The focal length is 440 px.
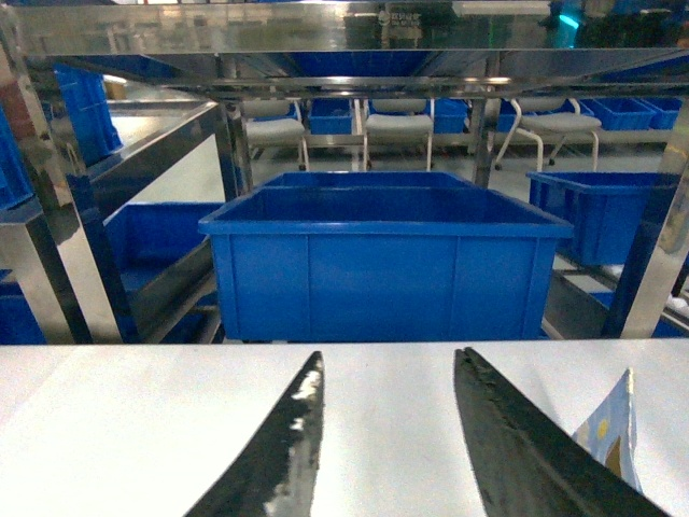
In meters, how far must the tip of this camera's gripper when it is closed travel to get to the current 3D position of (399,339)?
0.506

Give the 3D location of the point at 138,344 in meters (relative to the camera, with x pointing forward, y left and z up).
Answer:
(0.566, 0.281, -0.102)

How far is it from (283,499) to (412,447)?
1.204 ft

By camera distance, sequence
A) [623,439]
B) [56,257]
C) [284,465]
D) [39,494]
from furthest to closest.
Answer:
[56,257]
[39,494]
[623,439]
[284,465]

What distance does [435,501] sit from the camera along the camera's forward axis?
35.1 cm

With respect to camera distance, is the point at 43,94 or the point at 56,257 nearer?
the point at 43,94

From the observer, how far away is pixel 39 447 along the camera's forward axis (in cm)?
39.8

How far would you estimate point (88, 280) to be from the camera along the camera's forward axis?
1.603 feet

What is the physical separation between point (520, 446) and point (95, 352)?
55.7 cm

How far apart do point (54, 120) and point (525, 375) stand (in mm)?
544

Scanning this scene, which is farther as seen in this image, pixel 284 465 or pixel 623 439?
pixel 623 439

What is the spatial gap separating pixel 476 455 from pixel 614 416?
0.214 metres

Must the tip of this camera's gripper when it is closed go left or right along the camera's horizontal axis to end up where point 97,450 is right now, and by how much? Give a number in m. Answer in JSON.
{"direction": "left", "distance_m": 0.244}

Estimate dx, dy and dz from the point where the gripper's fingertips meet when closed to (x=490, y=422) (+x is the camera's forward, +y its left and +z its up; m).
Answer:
(-0.019, -0.017, -0.007)

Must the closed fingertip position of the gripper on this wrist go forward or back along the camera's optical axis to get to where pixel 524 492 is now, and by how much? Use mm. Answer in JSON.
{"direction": "back", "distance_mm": 30}

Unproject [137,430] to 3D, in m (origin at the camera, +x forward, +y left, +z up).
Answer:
(0.417, 0.209, -0.159)

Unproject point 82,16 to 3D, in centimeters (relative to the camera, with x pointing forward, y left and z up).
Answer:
(36.0, 22.5, 20.8)

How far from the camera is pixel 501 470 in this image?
7.8 cm

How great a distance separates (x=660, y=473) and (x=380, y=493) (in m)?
0.242

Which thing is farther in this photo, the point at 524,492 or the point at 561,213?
the point at 561,213

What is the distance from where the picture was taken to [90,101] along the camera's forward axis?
0.680 m

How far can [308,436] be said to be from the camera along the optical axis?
0.237 ft

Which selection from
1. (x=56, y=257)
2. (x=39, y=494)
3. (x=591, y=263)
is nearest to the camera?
(x=39, y=494)

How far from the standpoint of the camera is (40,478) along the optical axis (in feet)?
1.214

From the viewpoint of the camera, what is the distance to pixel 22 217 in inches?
18.56

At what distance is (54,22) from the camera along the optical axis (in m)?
0.363
